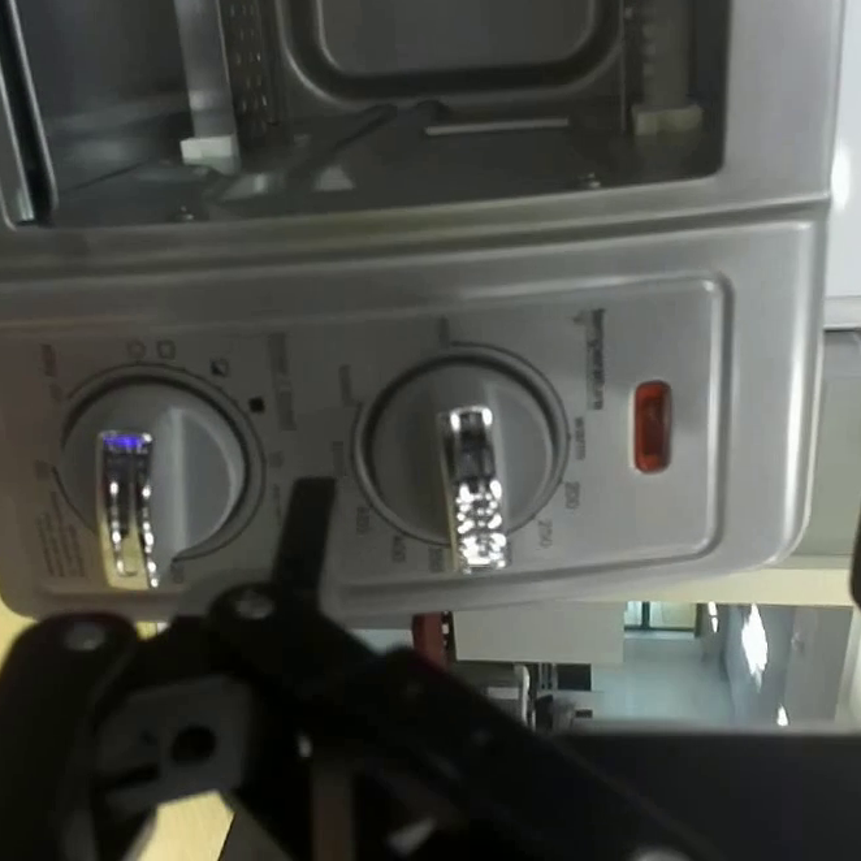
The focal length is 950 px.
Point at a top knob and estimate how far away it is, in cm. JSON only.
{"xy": [471, 471], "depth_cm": 16.7}
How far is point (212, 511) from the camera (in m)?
0.187
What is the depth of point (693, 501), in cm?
19.7
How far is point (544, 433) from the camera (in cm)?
17.9
